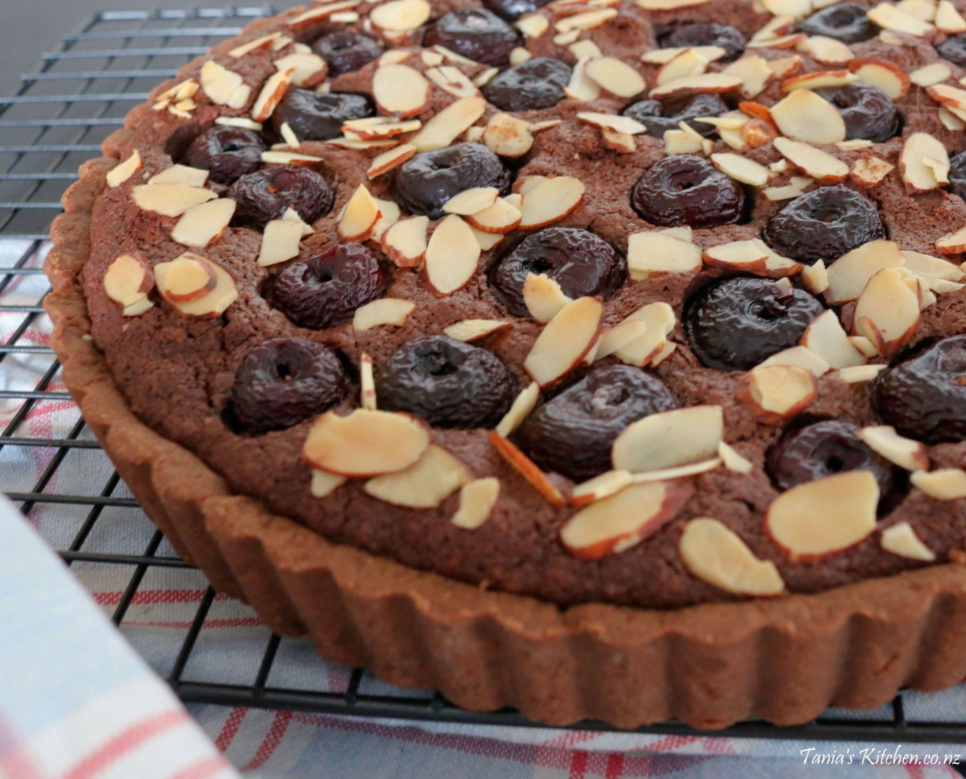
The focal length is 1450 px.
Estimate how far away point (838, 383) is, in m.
0.21
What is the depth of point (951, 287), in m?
0.22
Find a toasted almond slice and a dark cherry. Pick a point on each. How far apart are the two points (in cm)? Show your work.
Toasted almond slice: at (623, 518), depth: about 19.5 cm
Dark cherry: at (591, 419), depth: about 20.5 cm
Offset across the image: about 1.4 cm
Depth offset = 20.5 - 19.5 = 1.0 cm
Total distance = sqrt(offset across the image^2 + depth offset^2) = sqrt(1.4^2 + 1.0^2) = 1.7 cm
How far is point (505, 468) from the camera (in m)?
0.21
